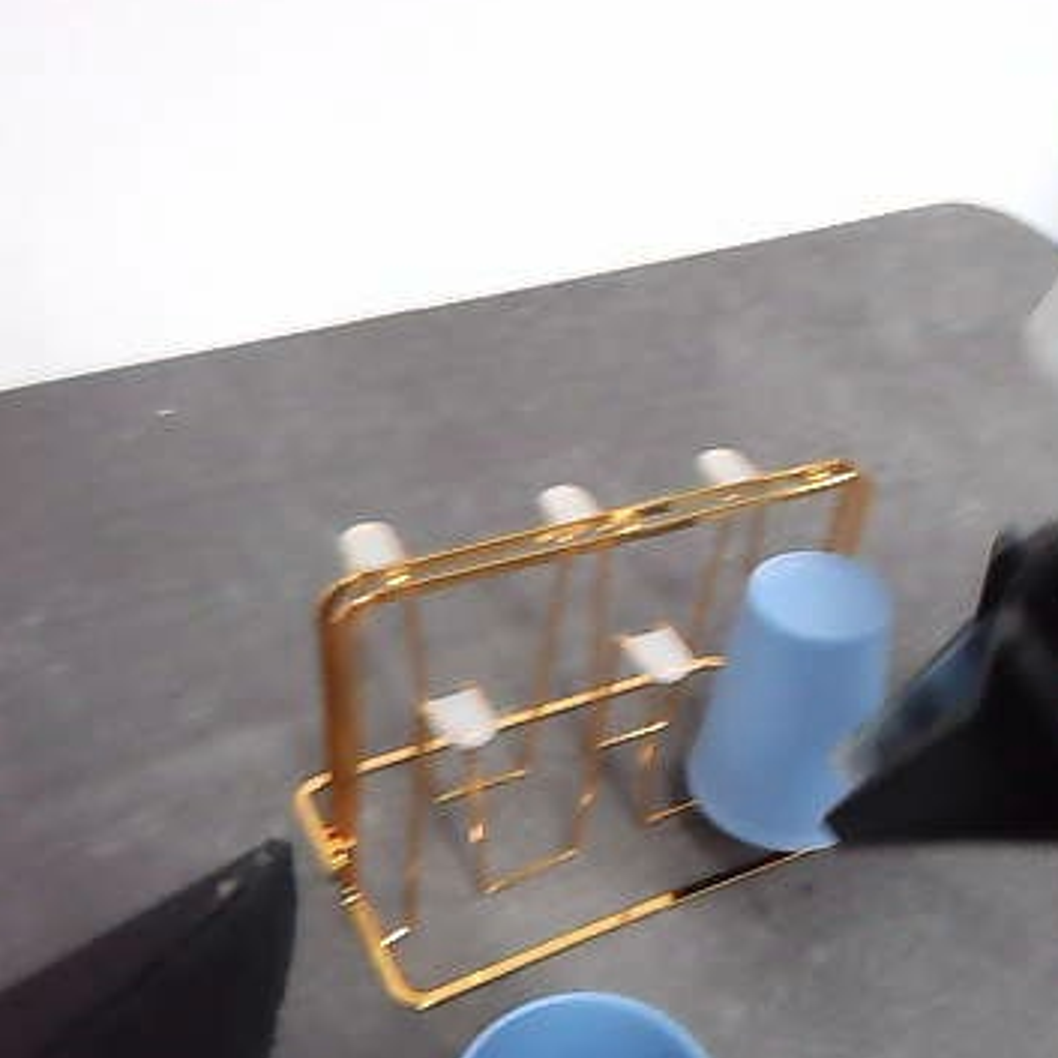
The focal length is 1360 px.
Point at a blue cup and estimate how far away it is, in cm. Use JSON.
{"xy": [804, 678], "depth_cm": 52.8}
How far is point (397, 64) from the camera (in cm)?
81.5
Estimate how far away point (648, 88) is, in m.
0.934
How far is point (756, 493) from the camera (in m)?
0.552
